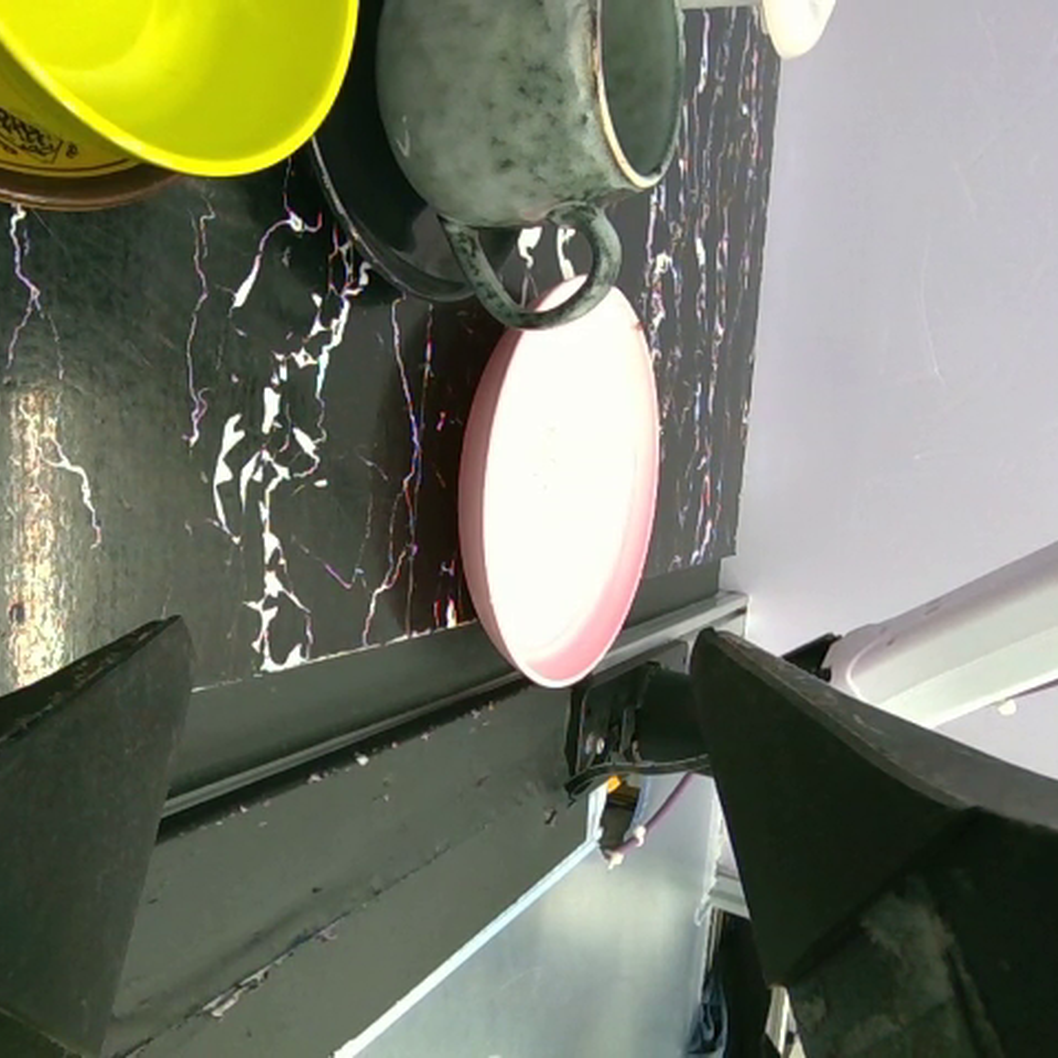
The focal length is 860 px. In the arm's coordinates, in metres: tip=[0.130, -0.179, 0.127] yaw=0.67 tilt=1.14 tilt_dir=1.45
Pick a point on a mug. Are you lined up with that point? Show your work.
Mug: pixel (530, 111)
Spot straight below the gripper: (37, 565)
Error right in the image ≈ 0.117 m
Error up in the image ≈ 0.125 m
Image right, in the arm's axes = (cos(yaw), sin(yaw)) = (cos(0.67), sin(0.67)) = (0.784, 0.621)
Image up, in the arm's axes = (-sin(yaw), cos(yaw)) = (-0.621, 0.784)
Move = error right · image right + error up · image up = 0.117 · (0.784, 0.621) + 0.125 · (-0.621, 0.784) = (0.014, 0.171) m
Target = tip + move = (0.130, -0.179) + (0.014, 0.171) = (0.144, -0.008) m
Length of the move = √(0.014² + 0.171²) = 0.172 m
Lined up (within 0.02 m)? 0.172 ≥ 0.02, so no
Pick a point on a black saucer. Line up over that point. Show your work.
Black saucer: pixel (393, 225)
Spot straight below the gripper: (37, 565)
Error right in the image ≈ 0.136 m
Error up in the image ≈ 0.101 m
Image right, in the arm's axes = (cos(yaw), sin(yaw)) = (cos(0.67), sin(0.67)) = (0.784, 0.621)
Image up, in the arm's axes = (-sin(yaw), cos(yaw)) = (-0.621, 0.784)
Move = error right · image right + error up · image up = 0.136 · (0.784, 0.621) + 0.101 · (-0.621, 0.784) = (0.044, 0.164) m
Target = tip + move = (0.130, -0.179) + (0.044, 0.164) = (0.174, -0.015) m
Length of the move = √(0.044² + 0.164²) = 0.170 m
Lined up to begin with (within 0.02 m)? 0.170 ≥ 0.02, so no
